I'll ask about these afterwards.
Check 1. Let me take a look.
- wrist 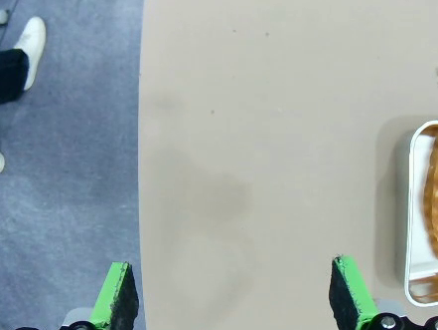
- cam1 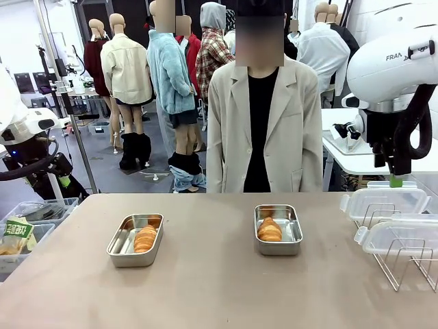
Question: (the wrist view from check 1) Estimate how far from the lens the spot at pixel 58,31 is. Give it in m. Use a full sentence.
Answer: Measured from the camera, the spot at pixel 58,31 is 1.22 m away.

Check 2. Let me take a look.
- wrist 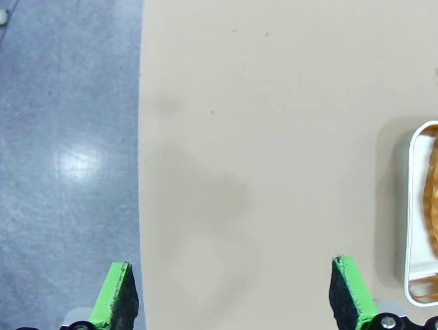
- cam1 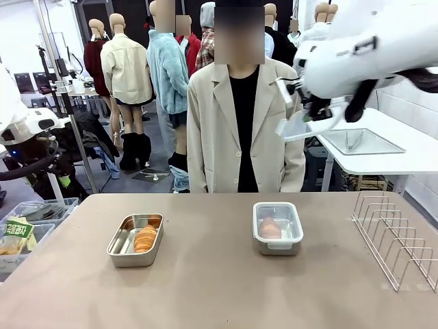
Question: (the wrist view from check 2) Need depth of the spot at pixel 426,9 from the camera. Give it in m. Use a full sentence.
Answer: The distance between the lens and the spot at pixel 426,9 is 0.33 m.

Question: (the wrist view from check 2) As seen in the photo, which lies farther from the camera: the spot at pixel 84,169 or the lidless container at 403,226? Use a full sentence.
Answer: Checking the spot at pixel 84,169 against the lidless container at 403,226, the farther from the camera turns out to be the spot at pixel 84,169.

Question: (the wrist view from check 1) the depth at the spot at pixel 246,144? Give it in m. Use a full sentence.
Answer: Seen from the camera, the spot at pixel 246,144 lies at a depth of 0.36 m.

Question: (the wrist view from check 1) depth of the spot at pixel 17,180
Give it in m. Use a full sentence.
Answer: The spot at pixel 17,180 appears at a camera distance of 1.29 m.

